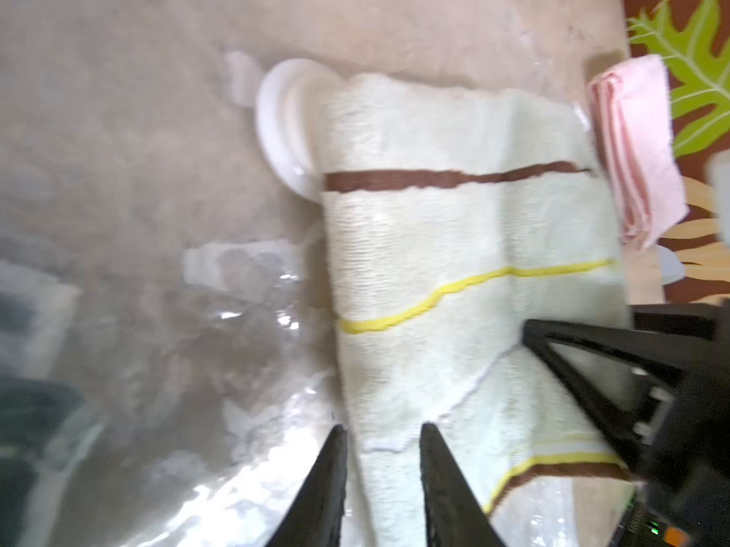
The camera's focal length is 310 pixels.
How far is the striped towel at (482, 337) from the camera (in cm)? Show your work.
Actual size ~ 19.5 cm
Opposite edges: (458, 89), (499, 500)
Apparent size = sqrt((499 - 458)**2 + (500 - 89)**2) = 413 px
Depth = focal length * actual size / apparent size = 310 * 19.5 / 413 = 14.6 cm
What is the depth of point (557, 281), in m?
0.17
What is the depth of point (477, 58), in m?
0.22
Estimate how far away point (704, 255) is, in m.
0.47
